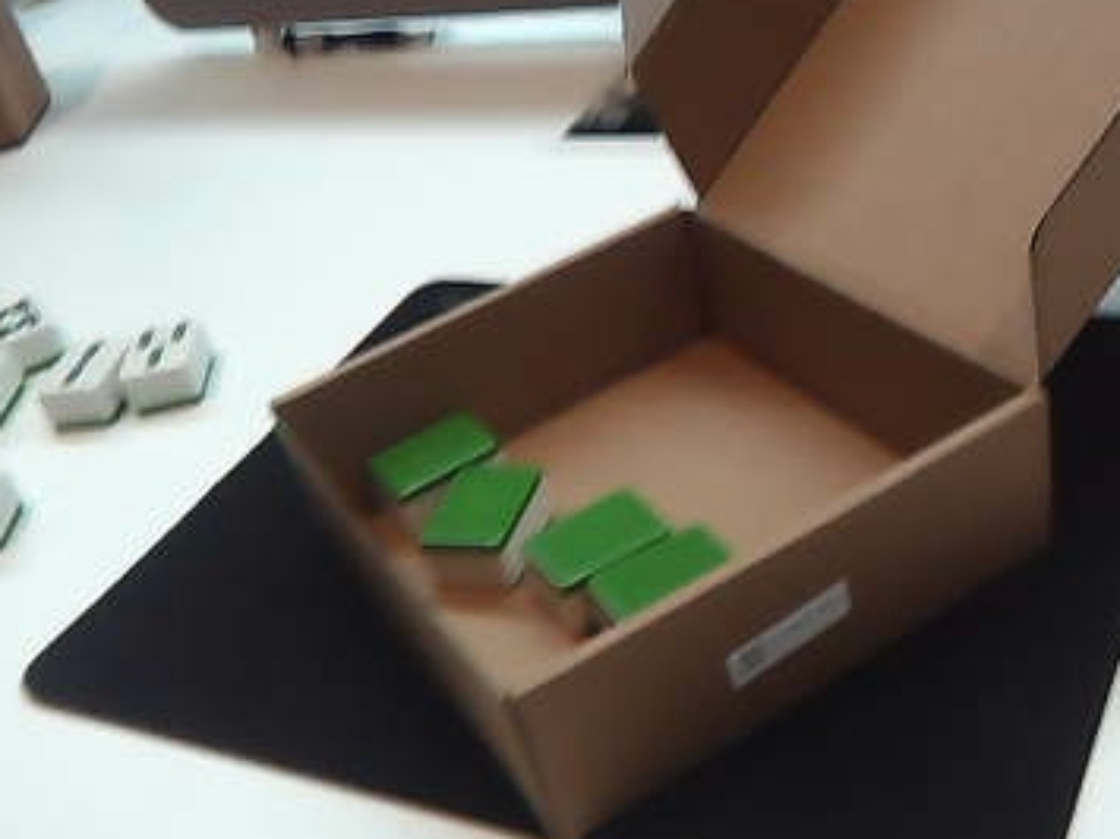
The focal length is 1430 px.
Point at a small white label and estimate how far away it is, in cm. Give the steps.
Position in the image: (821, 610)
Edges: (730, 673), (851, 593)
Apparent size = sqrt((851 - 730)^2 + (673 - 593)^2) = 145 px
Physical size: about 4.3 cm
Depth = focal length * physical size / apparent size = 1430 * 4.3 / 145 = 42.4 cm
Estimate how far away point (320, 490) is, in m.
0.498
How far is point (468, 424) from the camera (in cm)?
54.3
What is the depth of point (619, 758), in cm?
39.7
